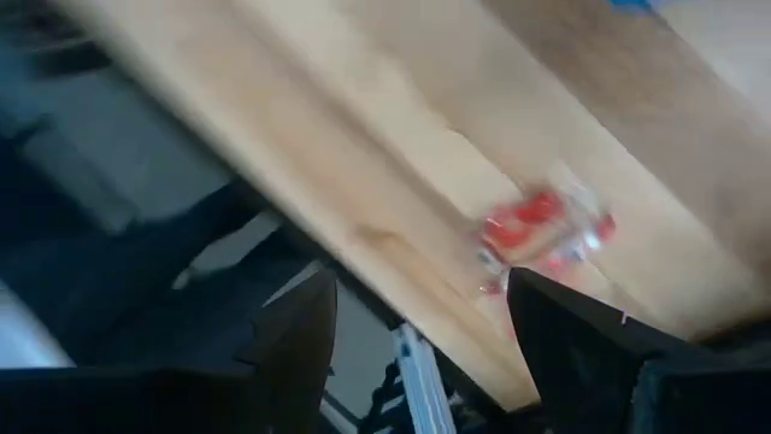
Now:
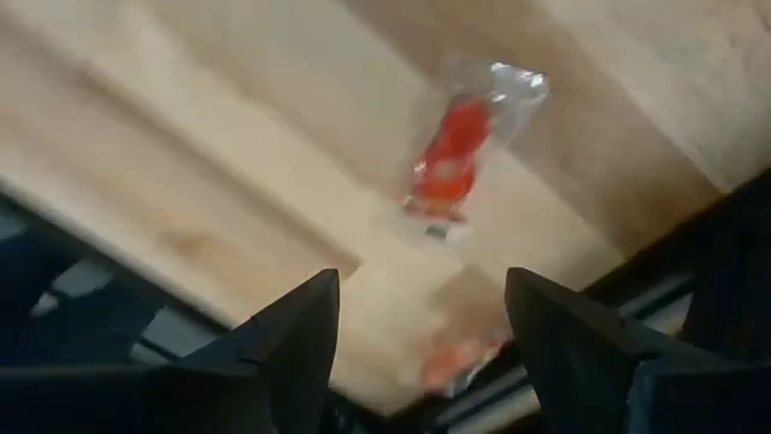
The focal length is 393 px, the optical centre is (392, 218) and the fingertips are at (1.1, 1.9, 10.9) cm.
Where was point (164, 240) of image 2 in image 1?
[360, 232]
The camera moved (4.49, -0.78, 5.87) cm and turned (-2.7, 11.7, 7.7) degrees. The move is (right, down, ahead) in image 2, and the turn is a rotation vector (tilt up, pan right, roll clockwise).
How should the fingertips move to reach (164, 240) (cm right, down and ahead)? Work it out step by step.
In image 1: (360, 232)
Lens distortion: small
Corrected for the turn = (360, 232) rotated by (2.7, -11.7, -7.7) degrees = (278, 224)
Parallax in x = 278 − 164 = 114 px
Pixels from centre = 278 − 392 = -114 px
Depth = (focal length × move right − pixels from centre × move ahead) ÷ parallax = (393 × 4.49 − (-114) × 5.87) ÷ 114 = (1764.57 − (-669.18)) ÷ 114 = 2433.75 ÷ 114 = 21.3 cm
Right of the camera = (x − centre x) × depth ÷ focal length = (164 − 392) × 21.3 ÷ 393 = -12.4 cm
Down from the camera = (y − centre y) × depth ÷ focal length = (240 − 218) × 21.3 ÷ 393 = 1.2 cm
From the fingertips = (right, down, depth) − fingertips = (-12.4, 1.2, 21.3) − (1.1, 1.9, 10.9) = (-13.5, -0.7, 10.4) cm
Between the fingers? no
